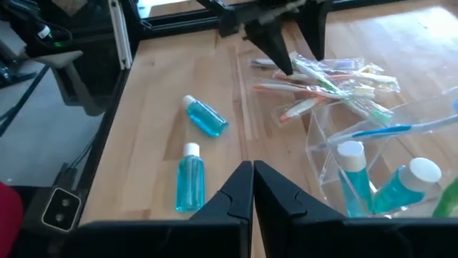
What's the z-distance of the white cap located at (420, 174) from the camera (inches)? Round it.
7 inches
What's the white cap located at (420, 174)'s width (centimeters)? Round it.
3 centimeters
